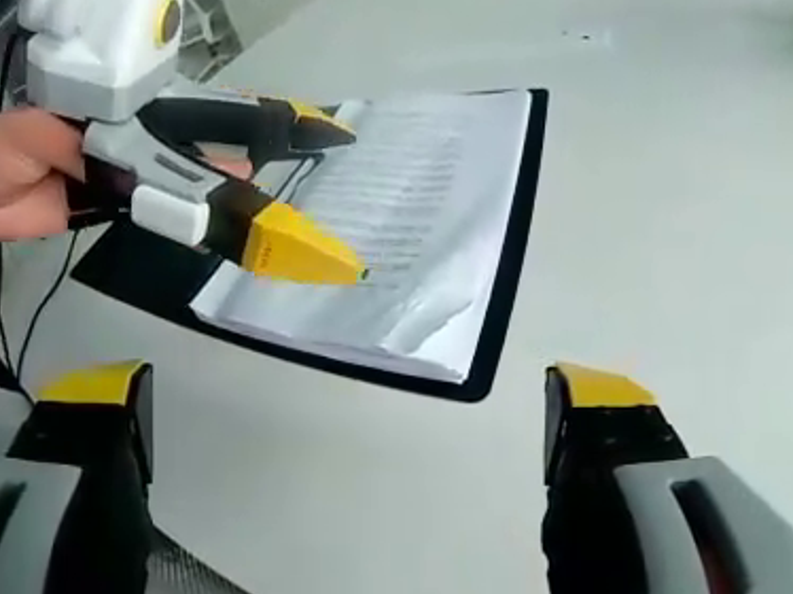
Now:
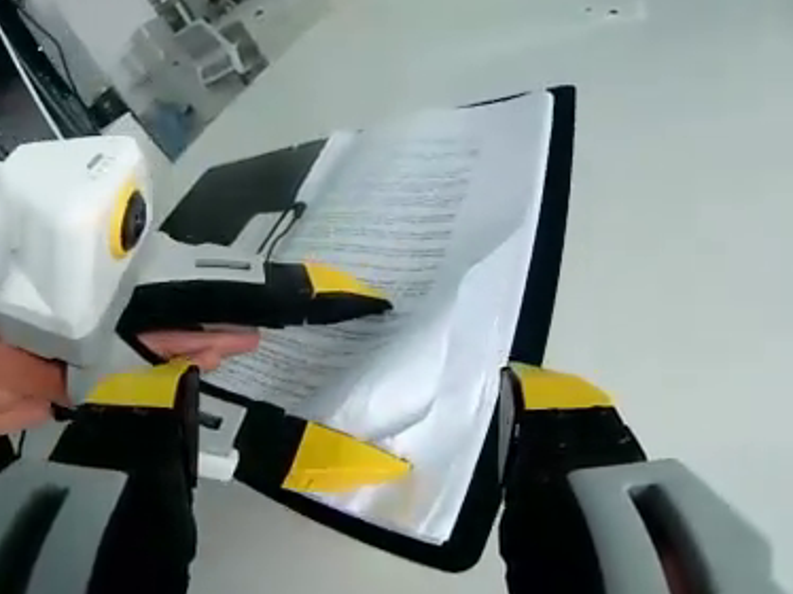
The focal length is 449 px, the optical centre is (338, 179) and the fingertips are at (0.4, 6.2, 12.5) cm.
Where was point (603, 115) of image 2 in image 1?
[572, 123]
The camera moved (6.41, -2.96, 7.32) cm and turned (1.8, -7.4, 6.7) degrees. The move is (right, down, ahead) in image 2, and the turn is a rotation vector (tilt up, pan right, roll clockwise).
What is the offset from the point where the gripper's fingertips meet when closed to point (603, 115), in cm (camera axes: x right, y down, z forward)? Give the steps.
In image 1: (572, 123)
Lens distortion: too large to triangulate
Depth by eye ≈ 26.4 cm
Right of the camera ≈ 17.9 cm
Down from the camera ≈ -4.3 cm
From the fingertips = (right, down, depth) − fingertips = (17.9, -4.3, 26.4) − (0.4, 6.2, 12.5) = (17.5, -10.5, 13.9) cm
Between the fingers? no
